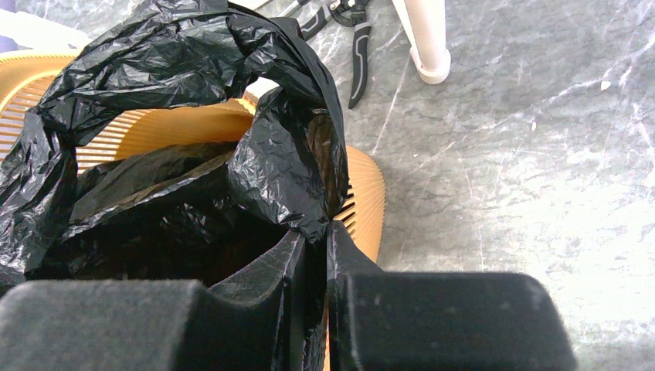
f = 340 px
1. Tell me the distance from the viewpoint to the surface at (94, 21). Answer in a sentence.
The depth of the surface at (94, 21) is 55.3 centimeters.
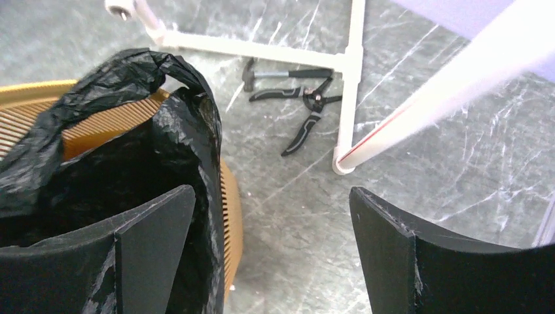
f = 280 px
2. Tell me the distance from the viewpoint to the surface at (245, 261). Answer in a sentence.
The depth of the surface at (245, 261) is 48.7 centimeters.
